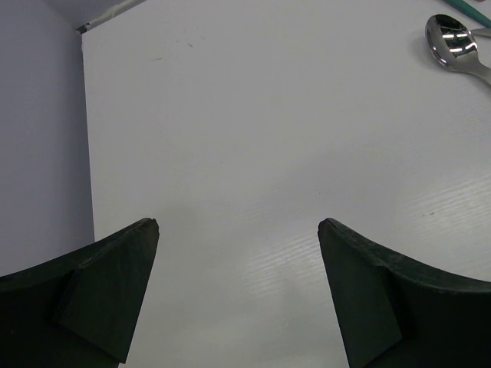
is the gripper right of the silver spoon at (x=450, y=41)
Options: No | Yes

No

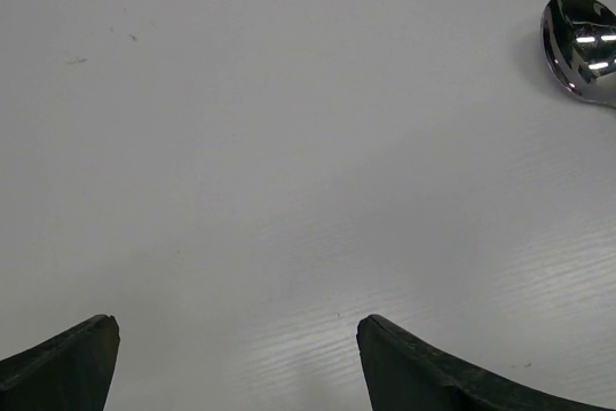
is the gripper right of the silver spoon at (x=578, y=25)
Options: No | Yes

No

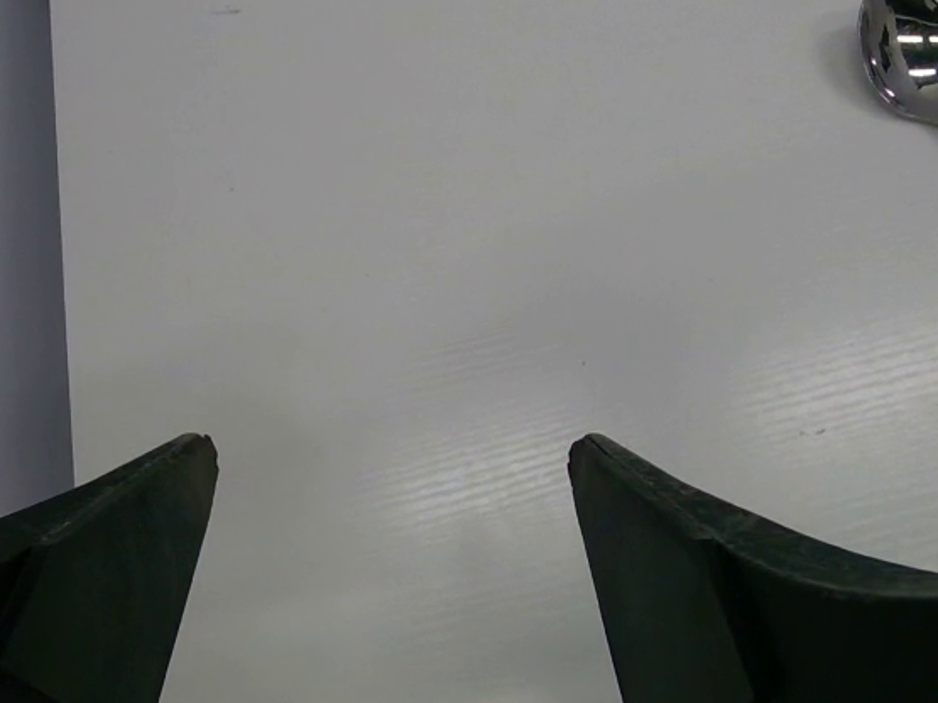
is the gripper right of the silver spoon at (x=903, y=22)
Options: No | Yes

No

